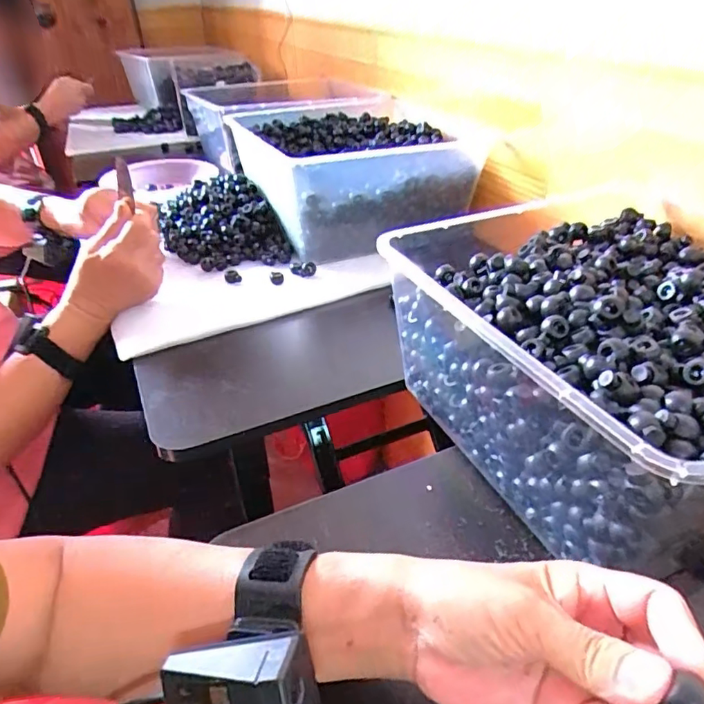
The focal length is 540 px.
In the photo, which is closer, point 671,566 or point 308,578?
point 308,578

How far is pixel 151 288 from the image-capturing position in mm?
611

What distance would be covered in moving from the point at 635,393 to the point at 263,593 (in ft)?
0.74

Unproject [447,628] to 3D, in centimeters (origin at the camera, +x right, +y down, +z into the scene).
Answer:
(4.1, 11.8, 23.0)

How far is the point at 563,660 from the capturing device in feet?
0.67

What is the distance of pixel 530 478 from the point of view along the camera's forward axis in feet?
1.15

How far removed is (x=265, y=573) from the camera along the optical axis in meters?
0.27

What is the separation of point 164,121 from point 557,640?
1.47 metres

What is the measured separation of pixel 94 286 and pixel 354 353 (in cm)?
30.4

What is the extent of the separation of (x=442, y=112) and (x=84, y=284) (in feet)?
2.99

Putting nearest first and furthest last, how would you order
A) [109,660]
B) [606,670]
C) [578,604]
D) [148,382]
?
[606,670] < [578,604] < [109,660] < [148,382]

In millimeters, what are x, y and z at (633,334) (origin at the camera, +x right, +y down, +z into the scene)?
(182, -11, 347)

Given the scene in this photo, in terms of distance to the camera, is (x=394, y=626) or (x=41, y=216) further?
(x=41, y=216)

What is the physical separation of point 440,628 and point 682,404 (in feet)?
0.58

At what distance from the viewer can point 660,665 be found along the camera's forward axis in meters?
0.19

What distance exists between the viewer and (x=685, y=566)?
342 mm

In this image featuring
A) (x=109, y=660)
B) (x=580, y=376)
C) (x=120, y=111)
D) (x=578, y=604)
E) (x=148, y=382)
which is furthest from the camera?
(x=120, y=111)

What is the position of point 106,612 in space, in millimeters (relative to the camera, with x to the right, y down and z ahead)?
(-125, 132, 273)

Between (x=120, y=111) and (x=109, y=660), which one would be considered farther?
(x=120, y=111)

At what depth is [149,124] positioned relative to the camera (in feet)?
4.43

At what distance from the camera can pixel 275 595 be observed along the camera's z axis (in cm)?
26.6

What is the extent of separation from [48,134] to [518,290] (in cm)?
131.4

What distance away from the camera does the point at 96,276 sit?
592 mm
